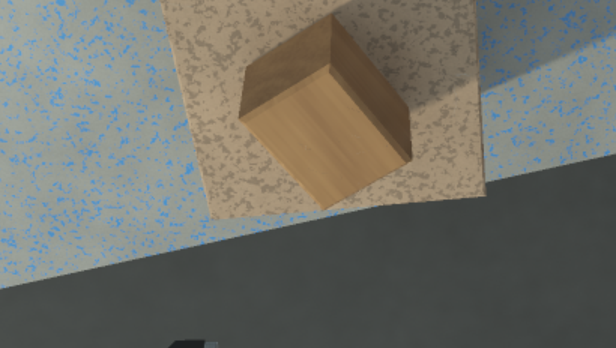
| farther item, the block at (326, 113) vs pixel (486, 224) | pixel (486, 224) |
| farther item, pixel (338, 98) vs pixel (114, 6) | pixel (114, 6) |
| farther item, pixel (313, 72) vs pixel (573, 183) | pixel (573, 183) |
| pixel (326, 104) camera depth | 28.5 centimeters |
